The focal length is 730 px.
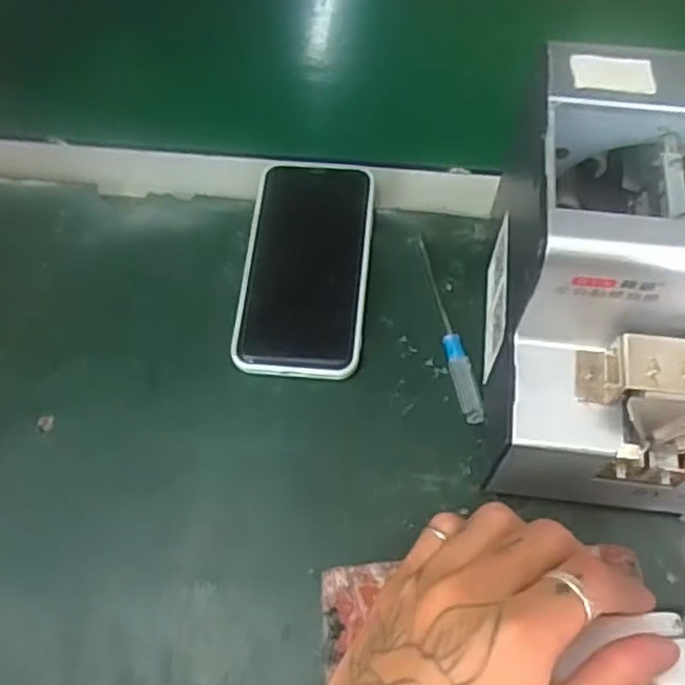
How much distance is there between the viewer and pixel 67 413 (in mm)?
417

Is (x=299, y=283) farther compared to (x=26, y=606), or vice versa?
(x=299, y=283)

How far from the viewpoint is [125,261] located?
0.454m

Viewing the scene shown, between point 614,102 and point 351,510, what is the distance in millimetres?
238

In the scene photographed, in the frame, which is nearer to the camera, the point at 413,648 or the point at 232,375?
the point at 413,648

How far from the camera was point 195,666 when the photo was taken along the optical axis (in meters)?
0.355

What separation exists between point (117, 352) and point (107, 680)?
0.179 metres

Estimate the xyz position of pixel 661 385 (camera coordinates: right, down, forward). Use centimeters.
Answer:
(13.4, 1.8, 30.7)

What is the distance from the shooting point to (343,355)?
0.424 metres

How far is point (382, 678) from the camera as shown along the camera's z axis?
0.263 meters

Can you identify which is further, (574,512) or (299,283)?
(299,283)

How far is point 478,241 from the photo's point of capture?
46.4 centimetres

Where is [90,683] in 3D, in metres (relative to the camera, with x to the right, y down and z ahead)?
(-0.120, 0.163, 0.350)

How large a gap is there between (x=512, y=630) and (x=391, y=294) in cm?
23.8

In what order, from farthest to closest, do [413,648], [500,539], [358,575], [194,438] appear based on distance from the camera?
[194,438] → [358,575] → [500,539] → [413,648]

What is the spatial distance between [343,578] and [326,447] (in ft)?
0.307

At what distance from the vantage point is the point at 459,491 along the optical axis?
0.395m

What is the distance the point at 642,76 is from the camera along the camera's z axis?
32.9 cm

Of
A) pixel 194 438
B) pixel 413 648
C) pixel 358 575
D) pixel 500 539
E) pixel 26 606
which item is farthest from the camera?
pixel 194 438

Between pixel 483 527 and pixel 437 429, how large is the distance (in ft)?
0.360

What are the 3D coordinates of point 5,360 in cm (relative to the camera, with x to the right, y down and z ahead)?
(-19.9, 1.1, 43.2)

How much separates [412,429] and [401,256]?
0.111 m

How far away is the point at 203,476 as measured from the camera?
40.1 centimetres
